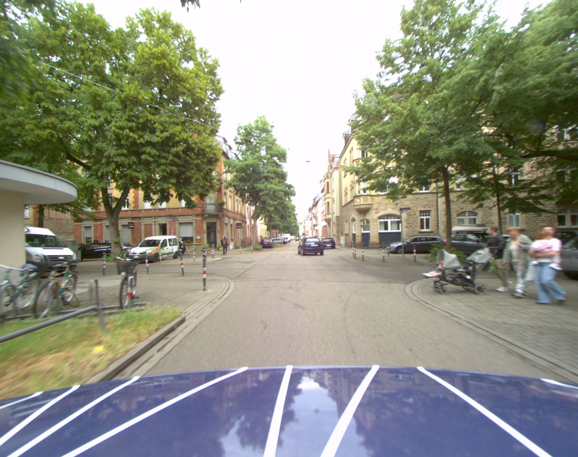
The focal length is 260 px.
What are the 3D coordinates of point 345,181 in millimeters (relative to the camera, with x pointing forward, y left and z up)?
(32499, -7142, 5924)

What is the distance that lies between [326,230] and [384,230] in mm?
29925

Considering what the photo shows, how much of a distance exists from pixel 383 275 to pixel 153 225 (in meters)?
27.6

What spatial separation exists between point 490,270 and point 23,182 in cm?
1203

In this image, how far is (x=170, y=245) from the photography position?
709 inches

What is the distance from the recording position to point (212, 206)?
2963cm

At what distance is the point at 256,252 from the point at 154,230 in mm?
12933

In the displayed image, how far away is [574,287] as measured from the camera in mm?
7493

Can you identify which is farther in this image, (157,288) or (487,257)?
(157,288)

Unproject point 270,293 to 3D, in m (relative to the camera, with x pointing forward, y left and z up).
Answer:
(7.31, 0.54, -1.86)

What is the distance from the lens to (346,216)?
105 ft

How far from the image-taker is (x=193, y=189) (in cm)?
1711

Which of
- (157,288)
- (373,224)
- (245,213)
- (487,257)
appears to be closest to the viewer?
(487,257)

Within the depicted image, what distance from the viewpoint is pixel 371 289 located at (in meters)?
7.75

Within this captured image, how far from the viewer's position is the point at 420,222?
80.6 feet

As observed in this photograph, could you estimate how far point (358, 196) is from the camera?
25.6m

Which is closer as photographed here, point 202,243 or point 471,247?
point 471,247

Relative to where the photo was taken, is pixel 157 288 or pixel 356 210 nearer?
pixel 157 288

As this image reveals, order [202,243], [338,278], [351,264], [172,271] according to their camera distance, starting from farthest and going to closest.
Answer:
1. [202,243]
2. [351,264]
3. [172,271]
4. [338,278]

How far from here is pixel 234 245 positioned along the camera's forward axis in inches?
1317

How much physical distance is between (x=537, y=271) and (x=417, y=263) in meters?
9.11

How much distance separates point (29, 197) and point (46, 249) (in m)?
4.12

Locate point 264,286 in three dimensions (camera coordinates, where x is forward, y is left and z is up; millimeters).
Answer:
(8187, 806, -1865)
